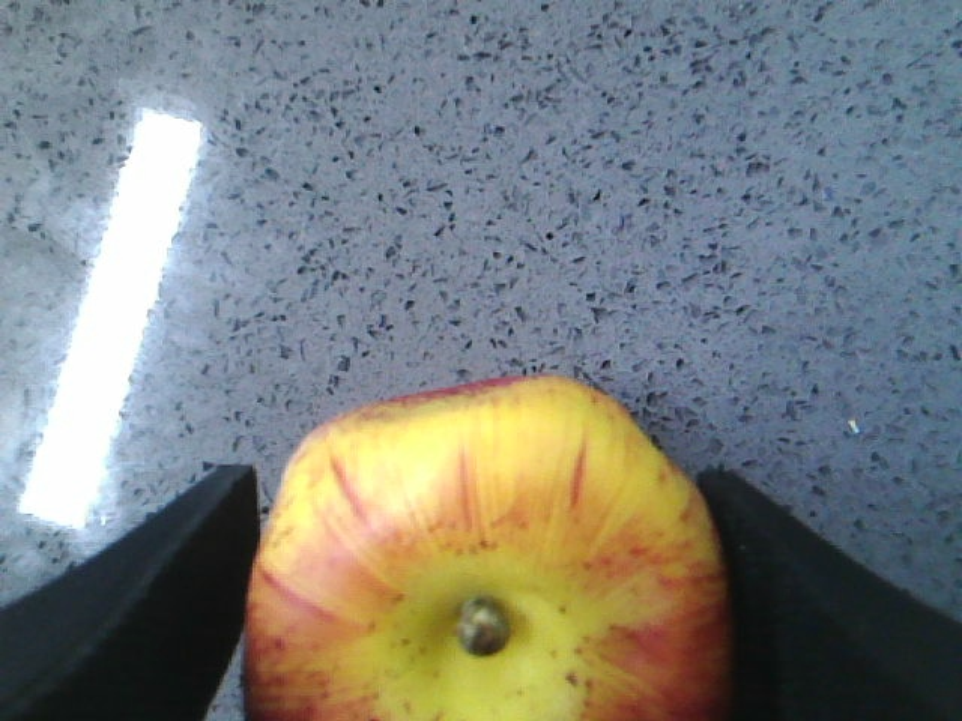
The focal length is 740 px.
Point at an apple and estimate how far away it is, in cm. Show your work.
Position in the image: (486, 552)
Edge pixels: (259, 549), (719, 549)
Size in the image = 719 - 259 = 460 px
Actual size ≈ 6.0 cm
Depth = focal length · actual size / size in the image = 740 · 6.0 / 460 = 9.7 cm
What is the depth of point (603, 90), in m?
0.167
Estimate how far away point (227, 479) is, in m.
0.108
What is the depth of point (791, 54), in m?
0.167
